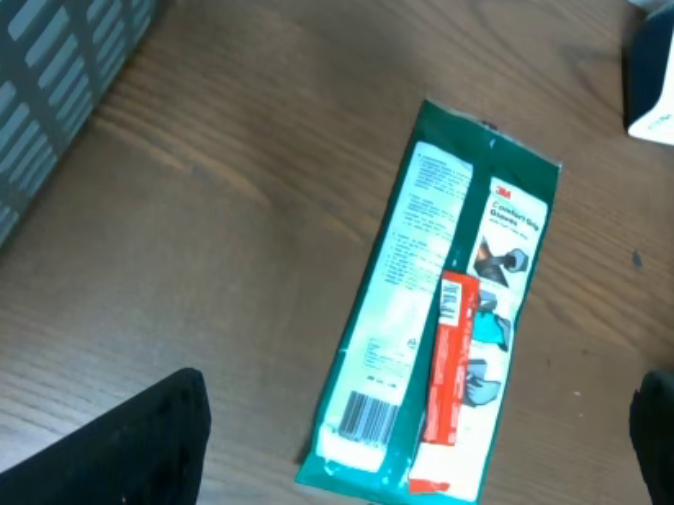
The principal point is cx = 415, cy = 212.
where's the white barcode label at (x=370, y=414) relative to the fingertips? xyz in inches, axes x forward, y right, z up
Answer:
(10.7, -1.2, -4.2)
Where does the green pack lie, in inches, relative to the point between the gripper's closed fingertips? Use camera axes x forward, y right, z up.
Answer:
(13.4, 1.9, 2.1)
